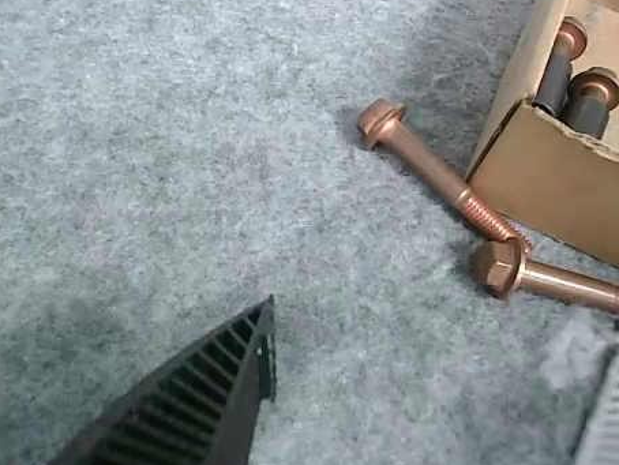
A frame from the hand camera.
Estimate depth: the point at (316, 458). around 15.9 centimeters
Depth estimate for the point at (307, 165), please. around 21.1 centimeters
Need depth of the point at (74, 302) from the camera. around 17.0 centimeters
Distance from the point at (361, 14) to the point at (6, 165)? around 15.5 centimeters
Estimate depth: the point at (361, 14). around 26.3 centimeters
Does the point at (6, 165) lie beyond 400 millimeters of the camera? no
